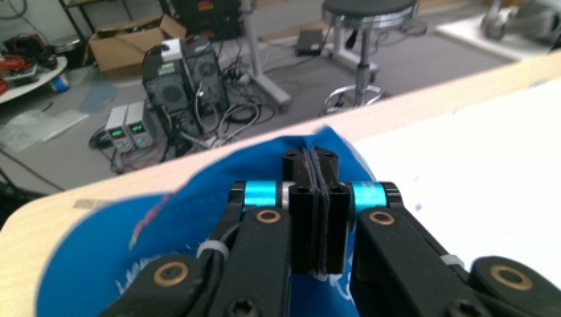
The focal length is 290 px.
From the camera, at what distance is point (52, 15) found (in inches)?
84.76

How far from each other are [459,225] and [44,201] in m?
0.402

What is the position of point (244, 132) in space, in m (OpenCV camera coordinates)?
(-0.178, -0.126, 1.406)

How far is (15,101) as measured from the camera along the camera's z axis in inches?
79.37

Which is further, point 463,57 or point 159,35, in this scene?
point 159,35

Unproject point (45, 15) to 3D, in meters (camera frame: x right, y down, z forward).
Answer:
(-1.761, -1.076, 2.139)

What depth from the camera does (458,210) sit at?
0.223 metres

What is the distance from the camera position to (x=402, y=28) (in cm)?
222.9

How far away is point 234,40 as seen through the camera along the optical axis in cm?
240.6

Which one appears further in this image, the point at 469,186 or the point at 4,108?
the point at 4,108

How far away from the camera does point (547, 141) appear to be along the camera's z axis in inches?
10.50

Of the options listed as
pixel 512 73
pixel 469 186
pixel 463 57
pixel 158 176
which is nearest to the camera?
pixel 469 186

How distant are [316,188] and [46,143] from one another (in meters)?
1.991

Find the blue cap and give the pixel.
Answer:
(93, 264)

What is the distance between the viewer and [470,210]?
22.2cm

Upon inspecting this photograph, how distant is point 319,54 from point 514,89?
5.848 feet

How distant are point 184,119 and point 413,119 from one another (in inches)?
46.22

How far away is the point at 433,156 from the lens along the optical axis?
0.269 m
